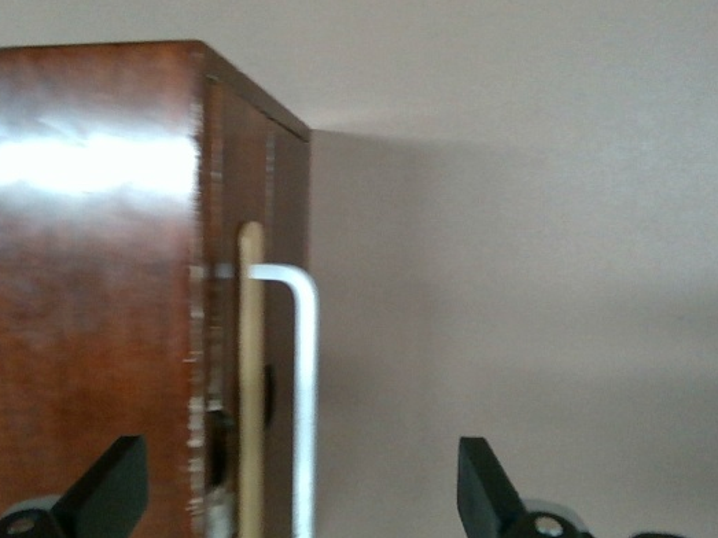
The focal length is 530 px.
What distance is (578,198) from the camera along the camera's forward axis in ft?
1.269

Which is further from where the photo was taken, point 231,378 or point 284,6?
point 284,6

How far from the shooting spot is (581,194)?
38.6 centimetres

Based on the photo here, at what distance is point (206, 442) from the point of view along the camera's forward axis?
8.50 inches

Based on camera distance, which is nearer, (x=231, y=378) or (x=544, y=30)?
(x=231, y=378)

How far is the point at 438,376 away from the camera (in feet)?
1.347

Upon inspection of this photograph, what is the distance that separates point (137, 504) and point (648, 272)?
36.5cm

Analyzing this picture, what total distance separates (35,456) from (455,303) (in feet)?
0.934

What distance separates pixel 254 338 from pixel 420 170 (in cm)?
20.0

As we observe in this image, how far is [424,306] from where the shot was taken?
40.7 cm

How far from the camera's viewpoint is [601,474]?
0.401 meters

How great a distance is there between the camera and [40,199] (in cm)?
20.9

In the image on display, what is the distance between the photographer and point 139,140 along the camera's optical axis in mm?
201

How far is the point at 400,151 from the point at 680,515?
0.336 m

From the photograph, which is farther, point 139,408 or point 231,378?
point 231,378

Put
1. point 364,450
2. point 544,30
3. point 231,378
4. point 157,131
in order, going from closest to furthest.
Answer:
1. point 157,131
2. point 231,378
3. point 544,30
4. point 364,450

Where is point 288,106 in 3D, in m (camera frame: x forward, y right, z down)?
(0.405, -0.054, -0.125)

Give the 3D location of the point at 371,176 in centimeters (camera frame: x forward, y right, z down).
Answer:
(40.3, 0.9, -7.0)

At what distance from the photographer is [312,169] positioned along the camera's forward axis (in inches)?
16.07

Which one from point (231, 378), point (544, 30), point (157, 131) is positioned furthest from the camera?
point (544, 30)

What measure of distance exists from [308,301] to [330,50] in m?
0.227

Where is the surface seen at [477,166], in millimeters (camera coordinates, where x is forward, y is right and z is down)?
(393, 86, -75)

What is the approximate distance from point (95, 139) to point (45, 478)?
0.144m
